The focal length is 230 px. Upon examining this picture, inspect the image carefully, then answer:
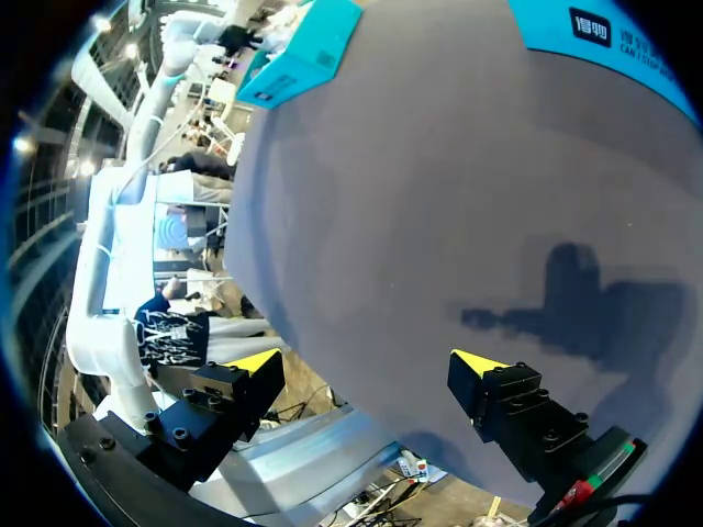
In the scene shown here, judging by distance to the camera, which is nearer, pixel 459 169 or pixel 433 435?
pixel 459 169

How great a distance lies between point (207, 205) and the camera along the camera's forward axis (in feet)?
7.167

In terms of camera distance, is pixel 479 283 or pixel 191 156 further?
pixel 191 156

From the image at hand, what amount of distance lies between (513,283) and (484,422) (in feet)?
0.628

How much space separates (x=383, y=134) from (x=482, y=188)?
7.05 inches

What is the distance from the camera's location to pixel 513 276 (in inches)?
8.34

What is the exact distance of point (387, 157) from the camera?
31.2 centimetres

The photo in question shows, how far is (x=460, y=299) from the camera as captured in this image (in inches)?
9.98

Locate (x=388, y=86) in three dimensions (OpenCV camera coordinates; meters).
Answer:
(0.036, -0.312, 0.300)

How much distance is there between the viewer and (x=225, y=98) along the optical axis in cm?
176.3

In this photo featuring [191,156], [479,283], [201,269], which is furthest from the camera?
[201,269]

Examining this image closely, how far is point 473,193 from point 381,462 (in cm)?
80.6

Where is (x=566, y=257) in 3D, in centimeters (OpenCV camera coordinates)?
(20.3, -1.3, 17.1)

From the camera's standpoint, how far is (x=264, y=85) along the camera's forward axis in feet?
1.379

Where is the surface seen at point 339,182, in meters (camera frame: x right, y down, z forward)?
(-0.047, -0.151, 0.380)

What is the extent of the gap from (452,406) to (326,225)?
13.95 inches

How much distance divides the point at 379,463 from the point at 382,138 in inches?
34.57

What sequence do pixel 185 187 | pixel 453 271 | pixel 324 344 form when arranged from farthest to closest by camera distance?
pixel 185 187
pixel 324 344
pixel 453 271

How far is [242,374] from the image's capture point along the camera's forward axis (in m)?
0.071

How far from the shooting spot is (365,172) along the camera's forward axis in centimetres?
34.2

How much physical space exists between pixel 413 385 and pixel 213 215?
2873mm

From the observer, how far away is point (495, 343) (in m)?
0.224

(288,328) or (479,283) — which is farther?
(288,328)
